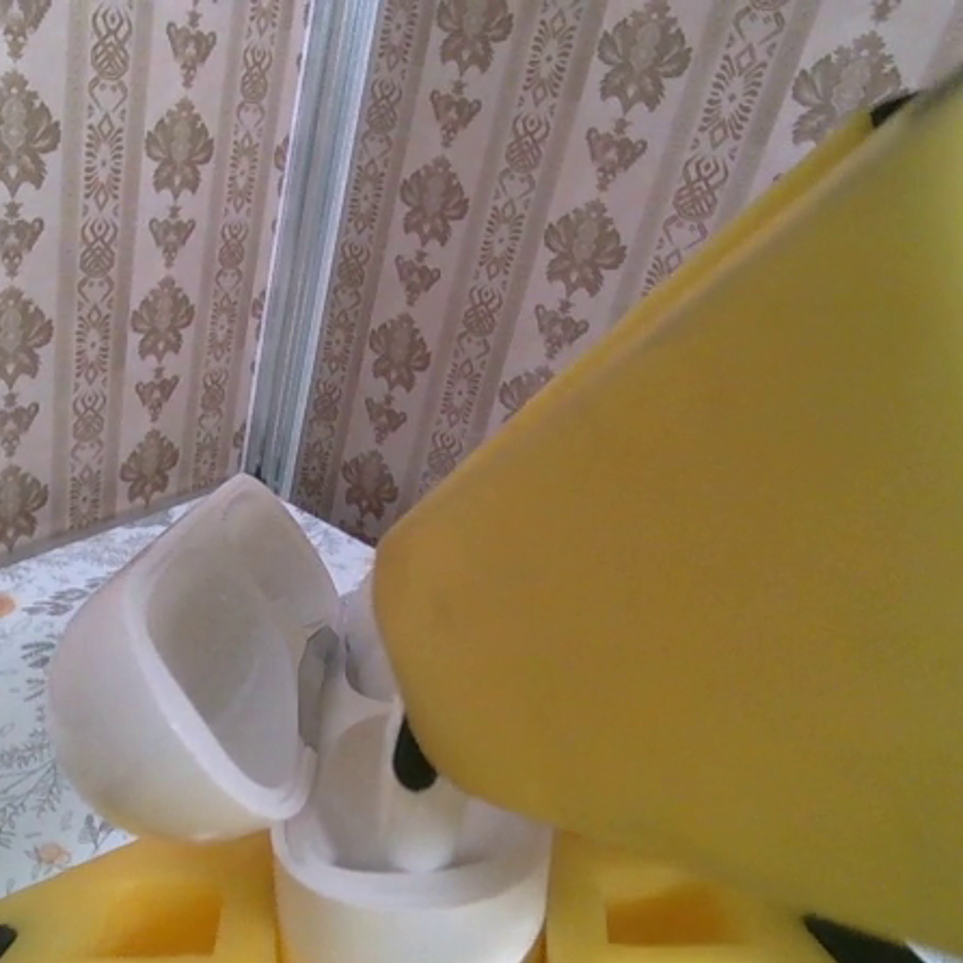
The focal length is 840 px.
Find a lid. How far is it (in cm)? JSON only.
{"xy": [184, 663], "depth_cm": 5.8}
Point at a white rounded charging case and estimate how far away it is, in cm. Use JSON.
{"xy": [208, 717], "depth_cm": 5.7}
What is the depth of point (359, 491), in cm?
84.6
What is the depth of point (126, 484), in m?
0.749
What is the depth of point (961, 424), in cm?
2.9
